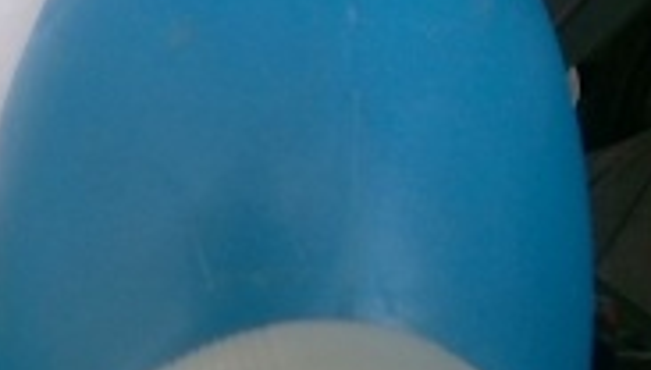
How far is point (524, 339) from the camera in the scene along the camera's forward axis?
64 millimetres

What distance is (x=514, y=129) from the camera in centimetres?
6.7

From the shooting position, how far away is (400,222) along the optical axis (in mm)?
59

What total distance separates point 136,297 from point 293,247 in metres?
0.012

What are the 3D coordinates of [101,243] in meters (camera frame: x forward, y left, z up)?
(0.058, 0.017, -0.005)

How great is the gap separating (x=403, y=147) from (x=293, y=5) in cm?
1.4

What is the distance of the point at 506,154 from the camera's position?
65mm

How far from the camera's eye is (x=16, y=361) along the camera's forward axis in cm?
5.9

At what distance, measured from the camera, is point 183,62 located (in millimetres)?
61

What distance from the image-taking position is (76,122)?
6.2cm

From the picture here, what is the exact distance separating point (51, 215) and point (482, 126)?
0.115 feet

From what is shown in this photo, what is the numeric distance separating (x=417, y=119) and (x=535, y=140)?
0.037ft

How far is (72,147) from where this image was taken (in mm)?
61

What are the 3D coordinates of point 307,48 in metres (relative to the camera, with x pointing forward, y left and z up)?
(0.062, 0.002, 0.011)

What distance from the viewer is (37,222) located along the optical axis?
61 millimetres

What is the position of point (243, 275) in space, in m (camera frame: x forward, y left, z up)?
(0.056, 0.006, -0.007)
